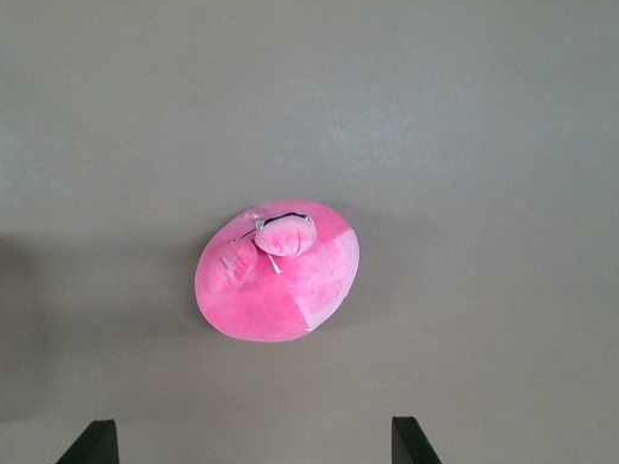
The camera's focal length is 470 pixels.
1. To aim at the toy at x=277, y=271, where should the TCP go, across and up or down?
Right 0.2 inches, up 0.6 inches
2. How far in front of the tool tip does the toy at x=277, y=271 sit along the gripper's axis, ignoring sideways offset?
Around 11.0 inches
